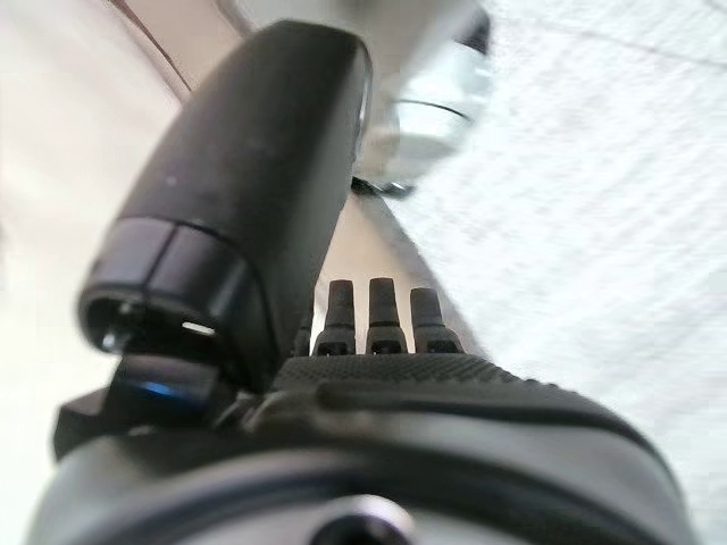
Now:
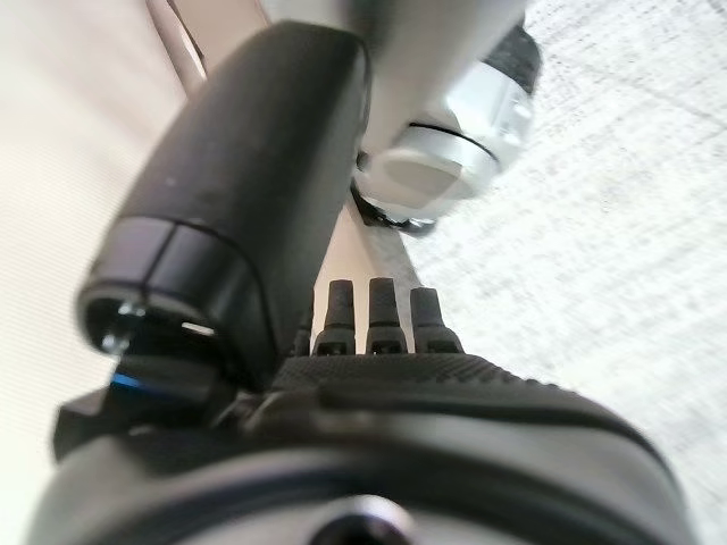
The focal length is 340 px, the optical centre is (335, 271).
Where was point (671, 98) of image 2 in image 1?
[619, 32]
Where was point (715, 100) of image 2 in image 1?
[659, 28]
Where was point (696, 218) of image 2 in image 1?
[656, 142]
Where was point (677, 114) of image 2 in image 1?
[626, 46]
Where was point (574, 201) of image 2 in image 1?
[543, 142]
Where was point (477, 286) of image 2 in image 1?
[465, 237]
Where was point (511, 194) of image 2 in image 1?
[485, 145]
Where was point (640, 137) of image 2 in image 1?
[595, 73]
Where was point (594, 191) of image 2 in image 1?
[560, 130]
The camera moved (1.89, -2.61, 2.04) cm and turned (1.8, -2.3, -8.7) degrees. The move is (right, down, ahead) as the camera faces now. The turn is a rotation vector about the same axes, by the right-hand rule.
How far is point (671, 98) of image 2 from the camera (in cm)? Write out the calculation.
Match in image 1: (619, 32)
Lens distortion: small
With the camera's turn undone = (619, 32) rotated by (-1.8, 2.3, 8.7) degrees = (670, 86)
Shift in y = 86 − 98 = -12 px
Pixels from centre = 86 − 271 = -185 px
Depth = (focal length × move down − pixels from centre × move ahead) ÷ shift = (340 × (-2.61) − (-185) × 2.04) ÷ (-12) = (-887.4 − (-377.4)) ÷ (-12) = -510 ÷ (-12) = 42.5 cm
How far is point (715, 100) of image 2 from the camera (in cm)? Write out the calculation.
Match in image 1: (659, 28)
Lens distortion: too large to triangulate
Estimated depth ≈ 42.2 cm
